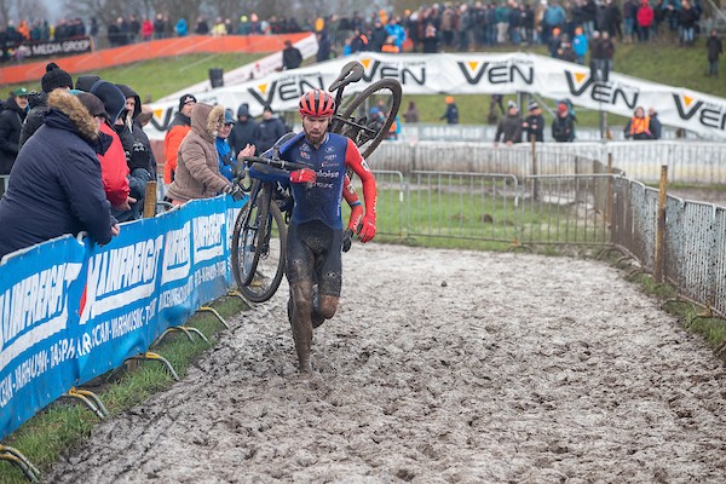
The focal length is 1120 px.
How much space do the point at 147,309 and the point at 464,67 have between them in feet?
59.0

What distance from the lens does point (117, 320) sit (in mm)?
8312

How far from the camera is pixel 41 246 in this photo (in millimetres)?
6805

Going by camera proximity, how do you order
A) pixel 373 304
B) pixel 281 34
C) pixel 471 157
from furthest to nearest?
pixel 281 34, pixel 471 157, pixel 373 304

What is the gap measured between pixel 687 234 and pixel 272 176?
5232 mm

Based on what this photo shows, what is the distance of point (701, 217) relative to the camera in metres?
11.6

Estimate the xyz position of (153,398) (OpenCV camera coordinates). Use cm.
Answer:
(-153, 114, 818)

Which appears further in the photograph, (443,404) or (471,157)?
(471,157)

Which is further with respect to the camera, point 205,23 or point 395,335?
point 205,23

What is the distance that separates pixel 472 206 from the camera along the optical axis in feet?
62.9

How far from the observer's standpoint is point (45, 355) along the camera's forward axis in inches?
276

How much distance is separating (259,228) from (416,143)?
51.4 ft

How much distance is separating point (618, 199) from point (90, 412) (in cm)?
1010

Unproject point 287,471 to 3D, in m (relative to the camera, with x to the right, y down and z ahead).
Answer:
(-0.44, 1.34, 6.58)

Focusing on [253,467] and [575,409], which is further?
[575,409]

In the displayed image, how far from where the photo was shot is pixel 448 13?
39.7 m

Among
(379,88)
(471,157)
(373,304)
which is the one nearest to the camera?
(379,88)

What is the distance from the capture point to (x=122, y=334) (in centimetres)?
848

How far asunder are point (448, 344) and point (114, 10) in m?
65.8

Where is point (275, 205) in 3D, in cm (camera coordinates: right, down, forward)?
(-75, -32, 961)

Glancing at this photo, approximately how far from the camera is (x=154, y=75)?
4928 centimetres

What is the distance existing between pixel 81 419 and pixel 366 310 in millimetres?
5000

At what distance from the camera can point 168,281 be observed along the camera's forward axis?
9.62m
